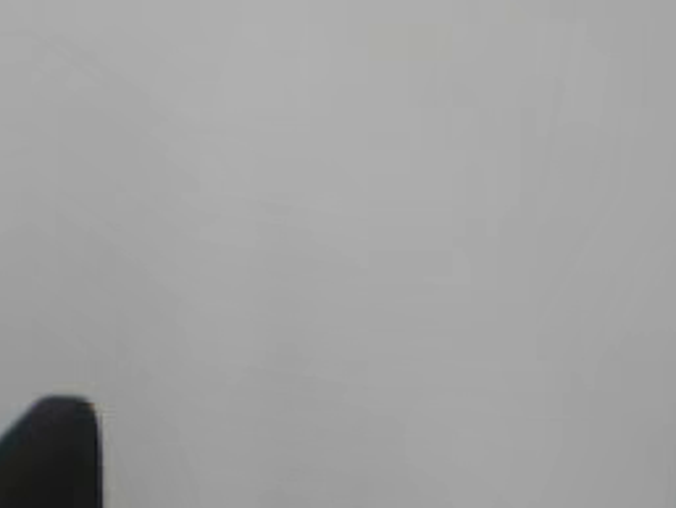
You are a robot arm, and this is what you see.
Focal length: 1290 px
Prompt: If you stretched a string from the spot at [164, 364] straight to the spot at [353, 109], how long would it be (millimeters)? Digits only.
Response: 108

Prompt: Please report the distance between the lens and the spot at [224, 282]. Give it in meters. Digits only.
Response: 0.371

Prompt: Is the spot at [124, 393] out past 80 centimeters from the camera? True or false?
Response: false

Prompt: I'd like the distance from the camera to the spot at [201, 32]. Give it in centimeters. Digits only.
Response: 43.0

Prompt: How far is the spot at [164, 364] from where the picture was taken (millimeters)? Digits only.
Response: 355

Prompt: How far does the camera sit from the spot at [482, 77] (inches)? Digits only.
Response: 16.5

